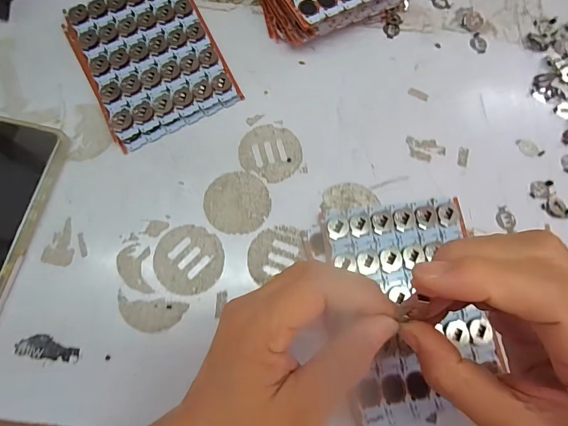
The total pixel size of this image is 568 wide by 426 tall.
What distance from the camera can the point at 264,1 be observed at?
0.340m

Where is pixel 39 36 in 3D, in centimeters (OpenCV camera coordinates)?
(-23.2, -16.7, 31.9)

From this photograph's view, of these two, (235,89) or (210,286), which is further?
(235,89)

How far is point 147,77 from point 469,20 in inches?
12.61

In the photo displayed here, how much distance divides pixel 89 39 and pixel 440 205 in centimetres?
34.1

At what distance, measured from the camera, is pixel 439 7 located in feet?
1.213

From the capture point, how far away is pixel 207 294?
26.9cm

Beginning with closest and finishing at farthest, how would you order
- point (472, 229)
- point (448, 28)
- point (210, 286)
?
point (210, 286) → point (472, 229) → point (448, 28)

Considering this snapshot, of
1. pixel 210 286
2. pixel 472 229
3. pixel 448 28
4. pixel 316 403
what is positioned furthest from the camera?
pixel 448 28

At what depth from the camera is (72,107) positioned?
303 millimetres

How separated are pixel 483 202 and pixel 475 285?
20.6 cm

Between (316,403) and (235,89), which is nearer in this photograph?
(316,403)

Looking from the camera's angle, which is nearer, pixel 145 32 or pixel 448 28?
pixel 145 32

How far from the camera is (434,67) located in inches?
13.65

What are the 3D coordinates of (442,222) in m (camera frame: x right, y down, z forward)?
(0.127, 0.007, 0.293)

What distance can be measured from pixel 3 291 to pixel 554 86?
506 millimetres

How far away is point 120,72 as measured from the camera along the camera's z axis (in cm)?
30.5

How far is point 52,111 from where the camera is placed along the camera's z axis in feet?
0.981

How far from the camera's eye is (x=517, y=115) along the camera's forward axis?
33.8 cm

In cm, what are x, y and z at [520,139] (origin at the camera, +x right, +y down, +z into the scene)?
(21.3, -6.7, 33.3)

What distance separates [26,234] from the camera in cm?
26.1

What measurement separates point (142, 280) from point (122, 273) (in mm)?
17

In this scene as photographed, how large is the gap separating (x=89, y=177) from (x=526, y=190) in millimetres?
373
